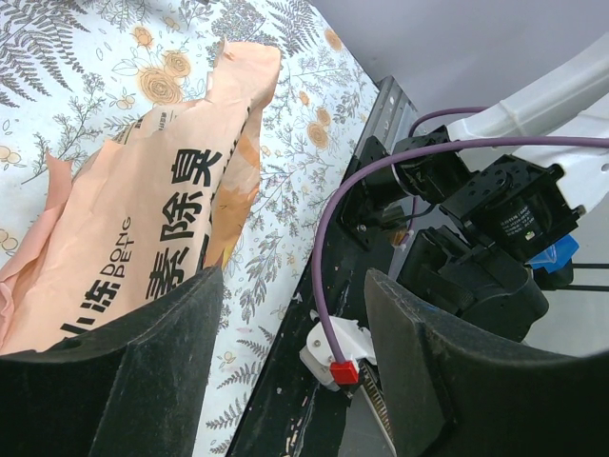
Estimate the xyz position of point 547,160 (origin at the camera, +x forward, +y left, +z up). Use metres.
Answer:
(0.296, -0.201, 0.057)

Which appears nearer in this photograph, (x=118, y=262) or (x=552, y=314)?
(x=118, y=262)

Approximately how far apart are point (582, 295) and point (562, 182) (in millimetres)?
2375

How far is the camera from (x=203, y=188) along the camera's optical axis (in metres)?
0.168

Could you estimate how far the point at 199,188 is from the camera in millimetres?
167

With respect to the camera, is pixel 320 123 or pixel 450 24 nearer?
pixel 320 123

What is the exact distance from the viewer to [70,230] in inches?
7.56

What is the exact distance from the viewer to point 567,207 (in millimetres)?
299

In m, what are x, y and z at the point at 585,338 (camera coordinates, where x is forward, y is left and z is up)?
(2.001, -1.567, -0.578)

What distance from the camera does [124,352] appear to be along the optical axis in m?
0.068

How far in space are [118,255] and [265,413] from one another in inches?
9.10

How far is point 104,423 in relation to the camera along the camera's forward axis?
6.2 centimetres

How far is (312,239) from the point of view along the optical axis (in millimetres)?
447

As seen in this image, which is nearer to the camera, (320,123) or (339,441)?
(339,441)

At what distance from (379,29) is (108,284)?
66.2 cm

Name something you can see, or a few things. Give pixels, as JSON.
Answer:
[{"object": "purple cable", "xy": [318, 251]}]

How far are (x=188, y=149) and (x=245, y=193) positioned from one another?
9.9 cm

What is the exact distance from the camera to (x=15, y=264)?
0.564 feet
